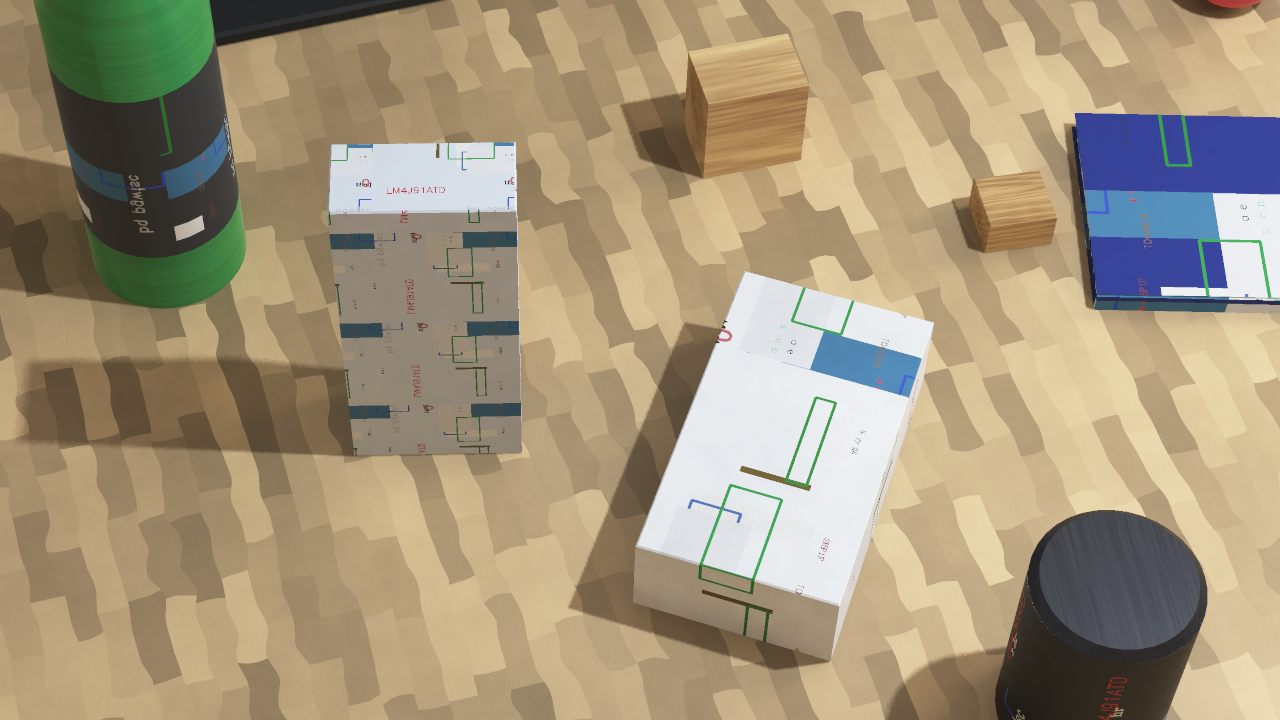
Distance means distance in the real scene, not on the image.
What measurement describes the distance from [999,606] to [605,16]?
410 millimetres

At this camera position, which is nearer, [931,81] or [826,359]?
[826,359]

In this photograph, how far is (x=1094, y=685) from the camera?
1067 mm

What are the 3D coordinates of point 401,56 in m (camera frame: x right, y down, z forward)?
(-0.127, -0.161, 1.382)

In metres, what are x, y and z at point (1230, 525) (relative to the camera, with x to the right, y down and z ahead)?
(0.276, 0.077, 1.218)

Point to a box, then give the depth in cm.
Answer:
(782, 465), 117.2 cm

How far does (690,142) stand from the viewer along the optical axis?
1349 millimetres

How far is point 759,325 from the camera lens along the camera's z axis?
121.9 cm

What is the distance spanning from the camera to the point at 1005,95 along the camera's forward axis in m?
1.376

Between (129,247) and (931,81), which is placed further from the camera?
(931,81)

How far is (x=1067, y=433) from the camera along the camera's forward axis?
1.247 meters

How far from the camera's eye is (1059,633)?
105.6 cm

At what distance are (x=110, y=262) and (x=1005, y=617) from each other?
1.510 feet

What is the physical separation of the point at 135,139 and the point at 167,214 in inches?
2.17

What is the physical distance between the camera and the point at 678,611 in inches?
46.34

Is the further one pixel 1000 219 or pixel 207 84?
pixel 1000 219

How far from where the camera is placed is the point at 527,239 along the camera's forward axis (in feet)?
4.297

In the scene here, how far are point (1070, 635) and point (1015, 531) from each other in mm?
162
